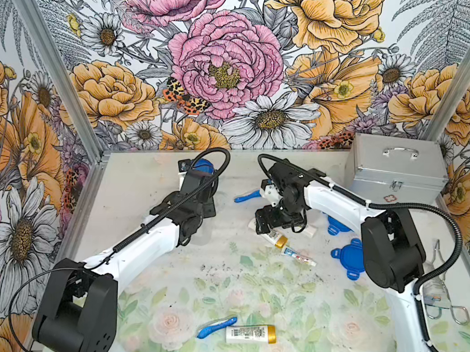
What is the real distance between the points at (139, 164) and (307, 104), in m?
0.617
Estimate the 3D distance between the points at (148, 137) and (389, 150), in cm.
80.2
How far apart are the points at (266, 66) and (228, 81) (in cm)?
12.7
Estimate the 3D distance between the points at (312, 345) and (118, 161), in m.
0.869
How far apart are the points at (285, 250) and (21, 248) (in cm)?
68.8
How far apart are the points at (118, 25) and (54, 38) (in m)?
0.191
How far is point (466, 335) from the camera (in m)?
0.836
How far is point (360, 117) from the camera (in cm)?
116.4
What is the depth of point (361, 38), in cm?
95.8
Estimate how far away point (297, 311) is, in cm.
87.6
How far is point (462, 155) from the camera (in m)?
1.065
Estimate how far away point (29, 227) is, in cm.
89.2
